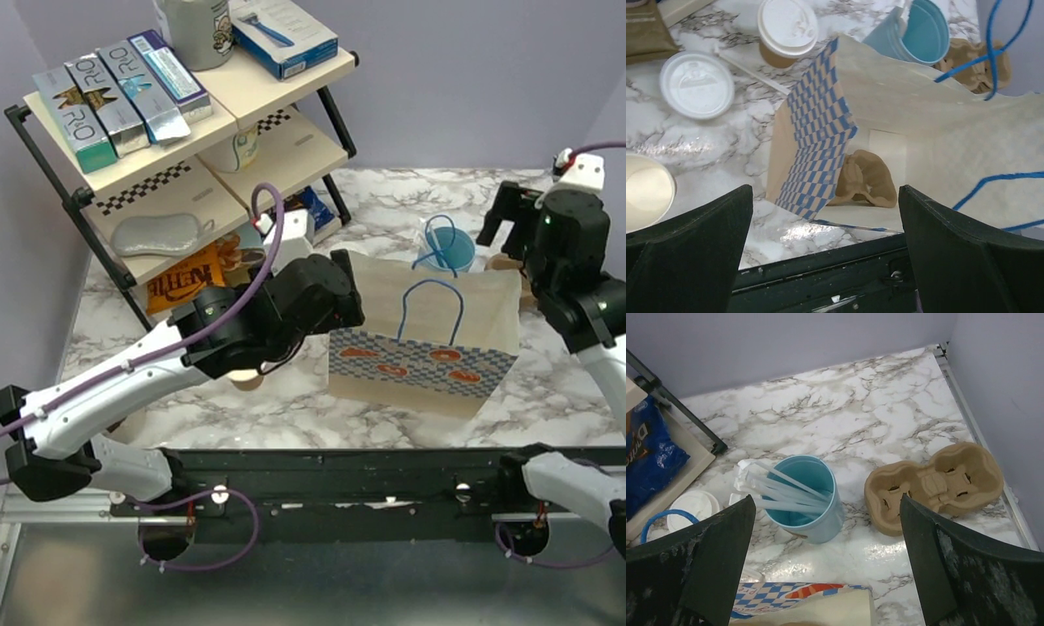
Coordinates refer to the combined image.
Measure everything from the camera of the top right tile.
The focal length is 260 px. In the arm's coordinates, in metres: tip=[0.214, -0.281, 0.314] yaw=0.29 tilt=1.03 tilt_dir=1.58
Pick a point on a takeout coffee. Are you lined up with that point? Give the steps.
Takeout coffee: at (788, 29)
Spot straight below the gripper: (758, 186)
Error right in the picture ≈ 0.021 m
Error up in the picture ≈ 0.220 m
Picture right, in the arm's axes = (cos(yaw), sin(yaw)) = (cos(0.29), sin(0.29)) = (0.958, 0.286)
Picture up, in the arm's axes = (-sin(yaw), cos(yaw)) = (-0.286, 0.958)
Move = error right · picture right + error up · picture up = 0.021 · (0.958, 0.286) + 0.220 · (-0.286, 0.958) = (-0.043, 0.217) m
Target = tip + move = (0.214, -0.281) + (-0.043, 0.217) = (0.171, -0.064) m
Distance to move = √((-0.043)² + 0.217²) = 0.221 m
Lined up (within 0.02 m)? 0.221 ≥ 0.02, so no
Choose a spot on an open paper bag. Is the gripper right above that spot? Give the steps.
Open paper bag: at (901, 111)
Spot straight below the gripper: (758, 186)
Error right in the picture ≈ 0.184 m
Error up in the picture ≈ 0.110 m
Picture right, in the arm's axes = (cos(yaw), sin(yaw)) = (cos(0.29), sin(0.29)) = (0.958, 0.286)
Picture up, in the arm's axes = (-sin(yaw), cos(yaw)) = (-0.286, 0.958)
Move = error right · picture right + error up · picture up = 0.184 · (0.958, 0.286) + 0.110 · (-0.286, 0.958) = (0.145, 0.158) m
Target = tip + move = (0.214, -0.281) + (0.145, 0.158) = (0.359, -0.123) m
Distance to move = √(0.145² + 0.158²) = 0.214 m
Lined up (within 0.02 m)? 0.214 ≥ 0.02, so no
